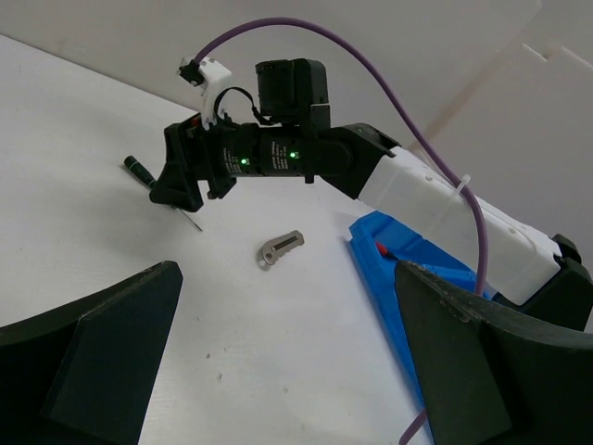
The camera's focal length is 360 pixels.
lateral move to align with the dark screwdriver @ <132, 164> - left by 22.5 cm
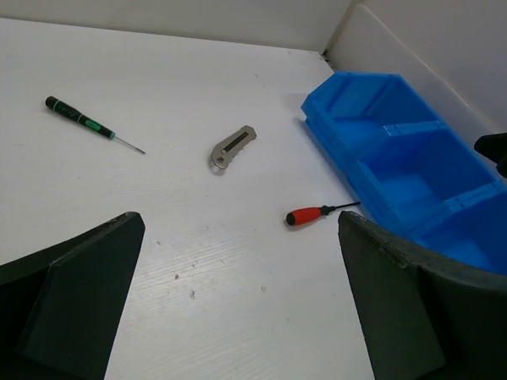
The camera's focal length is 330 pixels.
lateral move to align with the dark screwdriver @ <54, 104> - left by 25.7 cm
